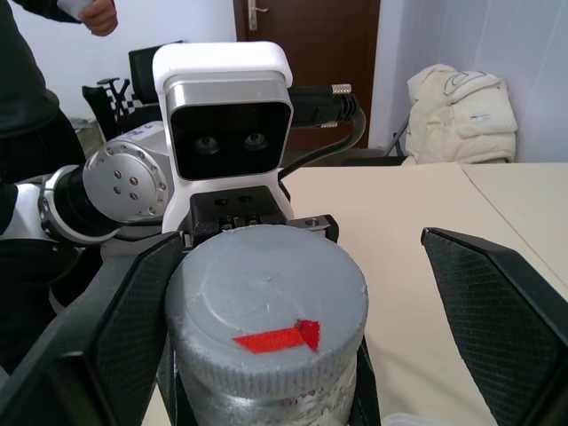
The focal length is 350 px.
Compute the depth of the person @ (36,98) in camera coordinates.

Somewhere near 84.7 cm.

At what distance from the camera does point (347,345) appear?

Roughly 6.9 cm.

I'd like the distance from the camera to point (259,150).

Estimated at 14.1 cm.

Between point (34,83) and point (197,357), which is nearer the lens?

Point (197,357) is closest.

how far away is point (268,161) from the person @ (36,98)

Straight line: 94.5 cm.

Please estimate how far point (34,83) lies from point (197,357).

It comes to 102.2 cm.

